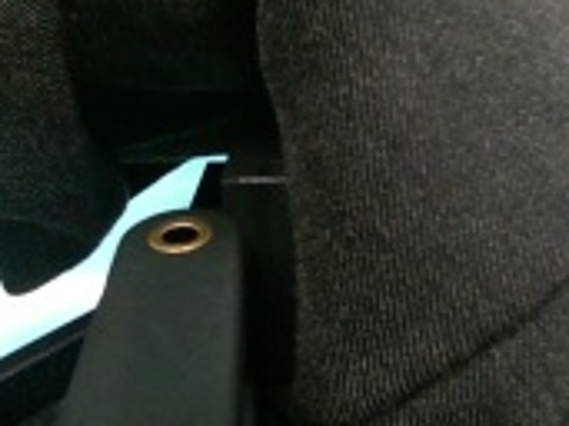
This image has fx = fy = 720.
* **the point at (267,234) camera depth (m):** 0.081
* **the point at (377,164) depth (from camera) (m):** 0.070
* **spatial distance the point at (307,1) to the point at (437,394) (m):** 0.040
* **the point at (307,1) distance to camera (m):** 0.066
* **the point at (124,104) vs the point at (364,41) farther:** point at (124,104)
* **the point at (437,394) depth value (m):** 0.072
